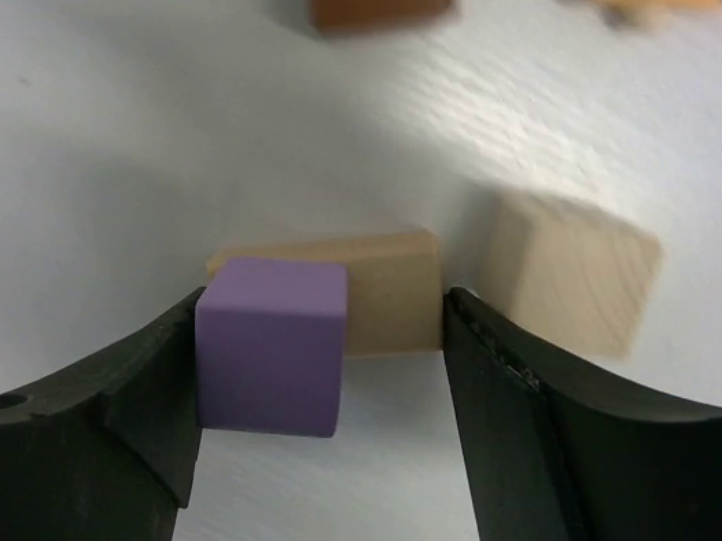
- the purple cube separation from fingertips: 3.9 cm
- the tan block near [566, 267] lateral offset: right: 5.2 cm
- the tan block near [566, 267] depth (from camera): 11.8 cm
